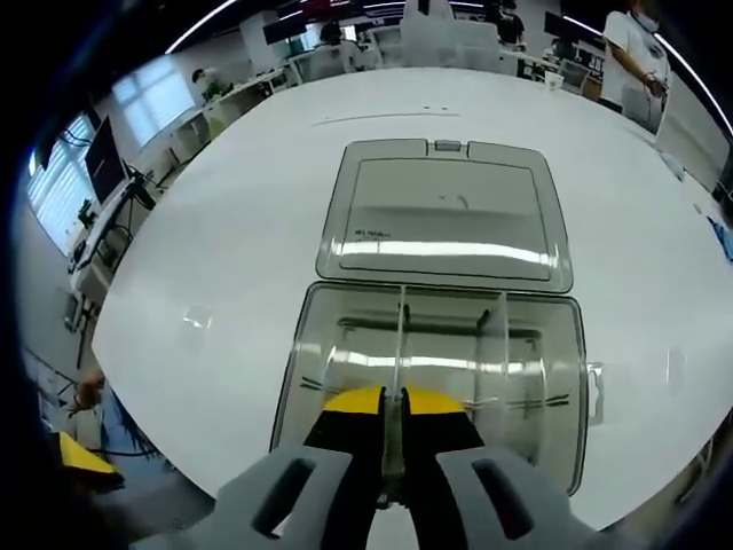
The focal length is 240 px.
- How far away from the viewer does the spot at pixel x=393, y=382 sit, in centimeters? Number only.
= 14.5
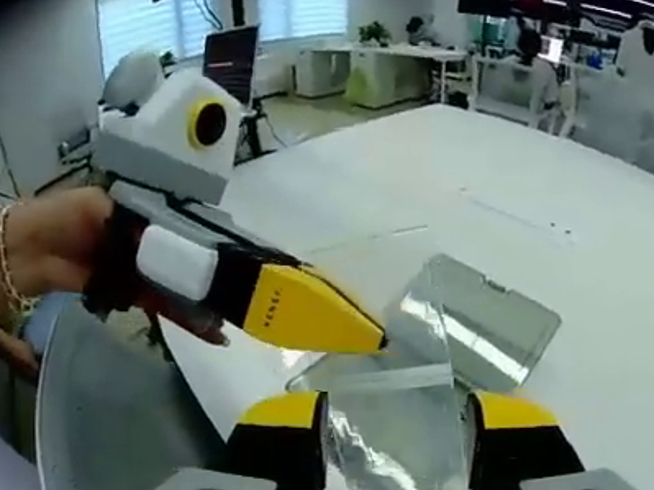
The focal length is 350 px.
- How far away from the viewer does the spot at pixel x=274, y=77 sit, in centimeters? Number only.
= 456.6
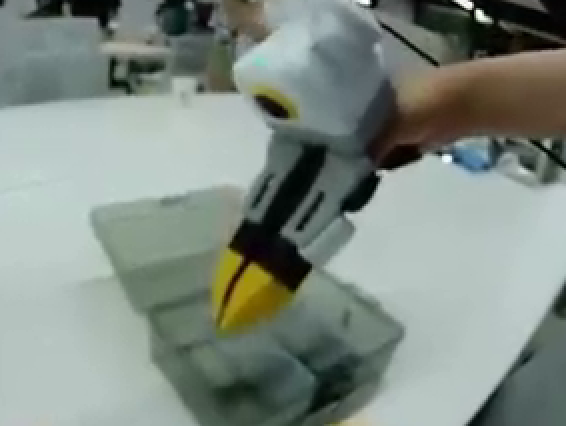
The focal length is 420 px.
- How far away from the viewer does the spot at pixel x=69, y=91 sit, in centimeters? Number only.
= 124.0
